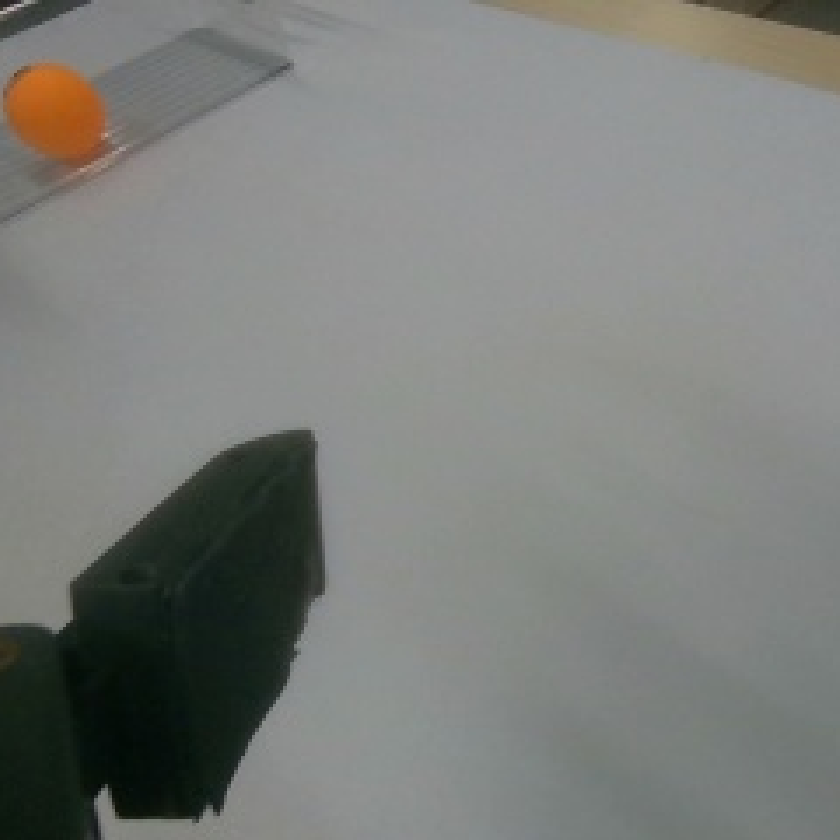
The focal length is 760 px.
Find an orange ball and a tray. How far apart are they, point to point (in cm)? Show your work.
Orange ball: pixel (54, 110), depth ≈ 34.2 cm
Tray: pixel (148, 96), depth ≈ 40.2 cm
Difference across the image ≈ 3.4 cm
Depth difference = 40.2 − 34.2 = 6.0 cm
Total distance = √(difference across the image² + depth difference²) = √(3.4² + 6.0²) = 6.9 cm
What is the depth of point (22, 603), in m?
0.214
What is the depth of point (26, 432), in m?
0.256
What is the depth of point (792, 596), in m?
0.196
